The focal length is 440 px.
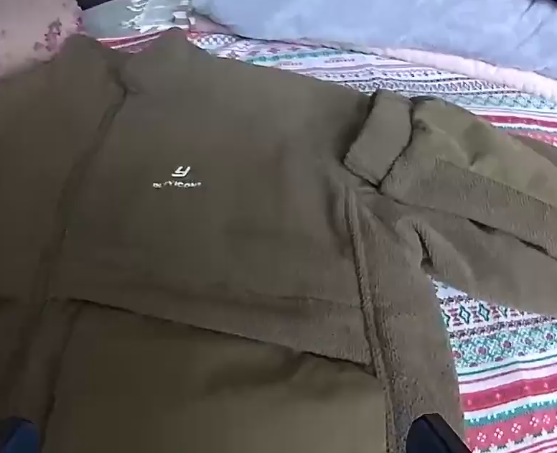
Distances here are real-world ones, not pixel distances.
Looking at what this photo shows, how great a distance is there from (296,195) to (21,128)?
1.002 feet

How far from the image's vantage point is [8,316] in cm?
27.0

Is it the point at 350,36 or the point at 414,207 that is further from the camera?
the point at 350,36

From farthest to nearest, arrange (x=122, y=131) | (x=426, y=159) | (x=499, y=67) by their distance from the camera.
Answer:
1. (x=499, y=67)
2. (x=122, y=131)
3. (x=426, y=159)

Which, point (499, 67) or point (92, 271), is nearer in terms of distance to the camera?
point (92, 271)

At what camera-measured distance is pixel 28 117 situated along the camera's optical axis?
1.387 ft

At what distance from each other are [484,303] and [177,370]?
0.219 metres

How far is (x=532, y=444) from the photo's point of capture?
226mm

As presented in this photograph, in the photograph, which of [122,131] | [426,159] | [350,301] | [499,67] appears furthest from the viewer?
[499,67]

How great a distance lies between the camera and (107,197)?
1.113 ft

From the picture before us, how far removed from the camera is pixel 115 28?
665 mm

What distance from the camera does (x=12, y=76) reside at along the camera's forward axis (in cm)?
46.9

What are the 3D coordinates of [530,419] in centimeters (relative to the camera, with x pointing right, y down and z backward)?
(17.0, 11.7, -23.8)

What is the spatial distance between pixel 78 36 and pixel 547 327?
590 mm

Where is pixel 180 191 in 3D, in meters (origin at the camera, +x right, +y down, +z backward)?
(-0.075, -0.028, -0.337)

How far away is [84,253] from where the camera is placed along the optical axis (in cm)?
30.5

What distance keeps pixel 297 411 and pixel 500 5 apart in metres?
0.515

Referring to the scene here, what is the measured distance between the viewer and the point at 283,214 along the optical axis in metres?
0.328

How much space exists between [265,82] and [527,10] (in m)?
0.345

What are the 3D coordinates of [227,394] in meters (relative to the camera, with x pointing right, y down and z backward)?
(-0.027, 0.092, -0.231)

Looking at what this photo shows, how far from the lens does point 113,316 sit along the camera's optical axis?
0.271 m

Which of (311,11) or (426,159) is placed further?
(311,11)

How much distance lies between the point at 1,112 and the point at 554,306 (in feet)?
1.903
